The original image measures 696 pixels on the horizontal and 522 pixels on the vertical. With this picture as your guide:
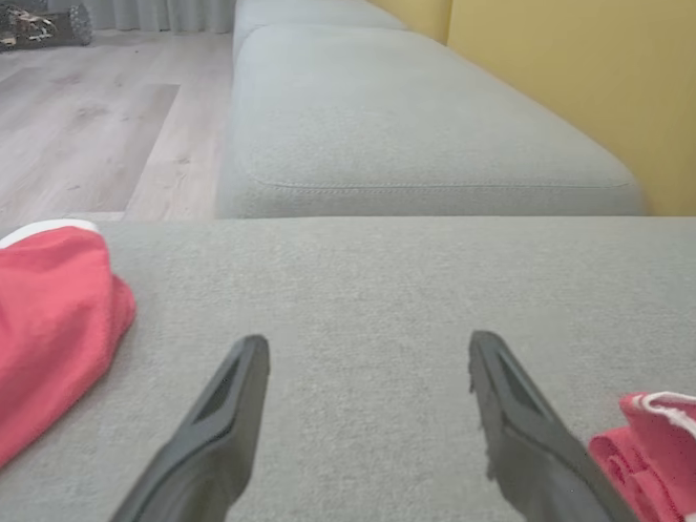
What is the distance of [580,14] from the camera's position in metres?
0.898

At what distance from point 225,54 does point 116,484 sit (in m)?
3.023

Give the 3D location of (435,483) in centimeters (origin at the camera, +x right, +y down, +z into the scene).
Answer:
(3.8, 9.6, 21.1)

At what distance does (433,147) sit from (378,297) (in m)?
0.385

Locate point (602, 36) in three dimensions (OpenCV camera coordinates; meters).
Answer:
(0.413, -0.364, 0.837)

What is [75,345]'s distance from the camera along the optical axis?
0.252 metres

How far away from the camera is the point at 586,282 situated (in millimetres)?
349

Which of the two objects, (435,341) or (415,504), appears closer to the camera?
(415,504)

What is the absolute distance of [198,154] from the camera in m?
1.591

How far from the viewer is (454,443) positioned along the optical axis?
229 mm

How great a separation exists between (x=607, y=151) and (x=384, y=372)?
0.667 metres

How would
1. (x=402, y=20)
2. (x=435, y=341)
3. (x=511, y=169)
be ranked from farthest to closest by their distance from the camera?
(x=402, y=20) > (x=511, y=169) > (x=435, y=341)

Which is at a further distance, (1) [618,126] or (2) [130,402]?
(1) [618,126]

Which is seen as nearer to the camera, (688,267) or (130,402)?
(130,402)

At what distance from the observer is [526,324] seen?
305 mm

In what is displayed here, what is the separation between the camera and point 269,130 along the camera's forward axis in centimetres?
70.0

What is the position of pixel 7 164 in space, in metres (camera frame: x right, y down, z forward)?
(-0.946, -0.268, 1.464)

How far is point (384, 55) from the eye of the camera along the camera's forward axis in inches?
42.92

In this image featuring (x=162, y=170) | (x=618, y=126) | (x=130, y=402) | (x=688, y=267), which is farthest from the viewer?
(x=162, y=170)

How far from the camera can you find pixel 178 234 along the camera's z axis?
1.364 feet

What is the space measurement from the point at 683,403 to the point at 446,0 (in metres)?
1.593

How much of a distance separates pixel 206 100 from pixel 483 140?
165.9cm

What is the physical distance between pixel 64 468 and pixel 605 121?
0.864 metres
